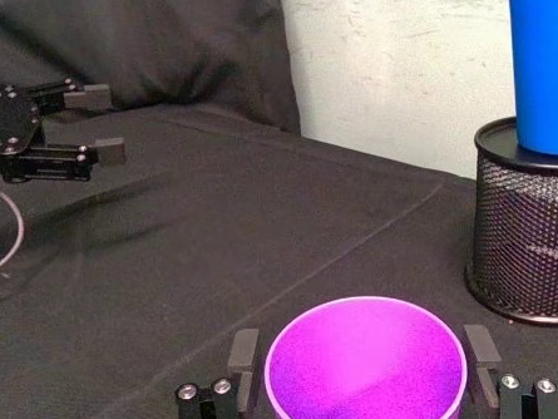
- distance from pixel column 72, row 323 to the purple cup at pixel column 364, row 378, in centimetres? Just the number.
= 22.9
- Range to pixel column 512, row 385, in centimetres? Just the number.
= 13.4
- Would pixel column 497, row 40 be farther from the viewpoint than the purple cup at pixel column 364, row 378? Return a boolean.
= True
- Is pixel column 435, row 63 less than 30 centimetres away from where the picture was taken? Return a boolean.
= False
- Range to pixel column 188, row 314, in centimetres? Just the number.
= 32.6
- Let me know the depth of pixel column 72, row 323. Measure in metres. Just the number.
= 0.333
